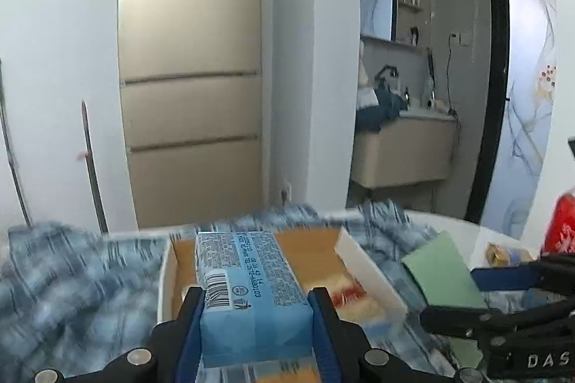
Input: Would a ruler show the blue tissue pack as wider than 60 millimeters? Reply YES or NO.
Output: NO
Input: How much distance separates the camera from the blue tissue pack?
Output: roughly 106 millimeters
